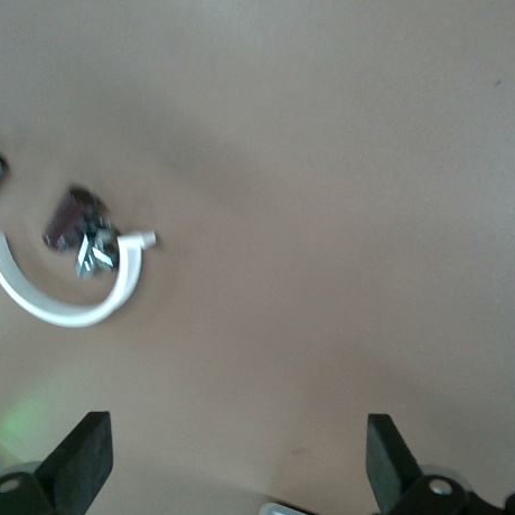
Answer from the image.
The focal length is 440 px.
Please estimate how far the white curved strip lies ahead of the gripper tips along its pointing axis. 0.276m
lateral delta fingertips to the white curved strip left: 0.197m
